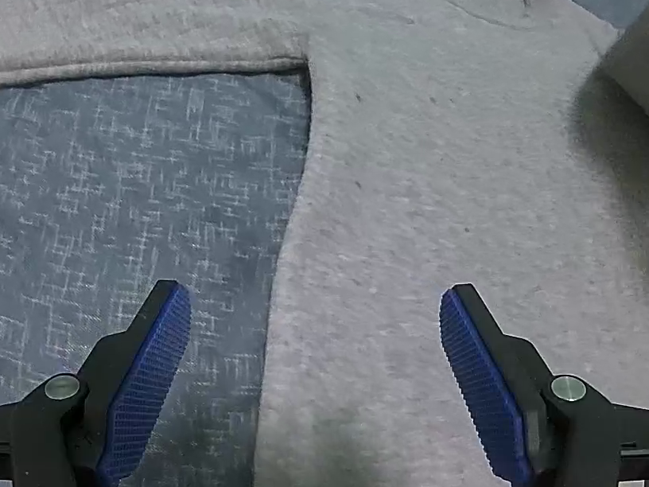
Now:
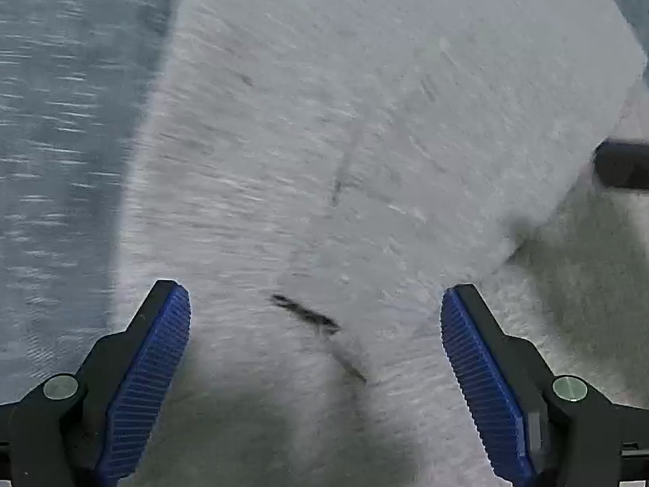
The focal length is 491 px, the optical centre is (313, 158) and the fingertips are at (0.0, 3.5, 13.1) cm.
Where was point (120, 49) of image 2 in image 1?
[265, 155]
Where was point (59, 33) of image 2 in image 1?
[217, 139]
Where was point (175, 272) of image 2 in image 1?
[309, 319]
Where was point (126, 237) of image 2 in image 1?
[281, 294]
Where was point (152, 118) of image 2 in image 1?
[296, 213]
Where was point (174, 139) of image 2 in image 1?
[311, 228]
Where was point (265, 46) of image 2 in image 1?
[371, 157]
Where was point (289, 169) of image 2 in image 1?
[387, 249]
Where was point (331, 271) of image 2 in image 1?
[413, 321]
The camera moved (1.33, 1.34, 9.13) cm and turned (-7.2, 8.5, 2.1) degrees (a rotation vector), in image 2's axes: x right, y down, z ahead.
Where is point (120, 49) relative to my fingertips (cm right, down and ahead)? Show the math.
In image 1: (265, 155)
Lens distortion: too large to triangulate
Estimated depth ≈ 22.3 cm
Right of the camera ≈ -9.5 cm
Down from the camera ≈ -5.3 cm
From the fingertips = (right, down, depth) - fingertips = (-9.5, -5.3, 22.3) - (0.0, 3.5, 13.1) = (-9.5, -8.8, 9.2) cm
If I closed now, would that point be between the fingertips? no
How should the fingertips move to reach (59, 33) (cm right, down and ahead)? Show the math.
In image 1: (217, 139)
Lens distortion: too large to triangulate
Estimated depth ≈ 21.3 cm
Right of the camera ≈ -12.5 cm
Down from the camera ≈ -6.2 cm
From the fingertips = (right, down, depth) - fingertips = (-12.5, -6.2, 21.3) - (0.0, 3.5, 13.1) = (-12.5, -9.7, 8.2) cm
If I closed now, would that point be between the fingertips? no
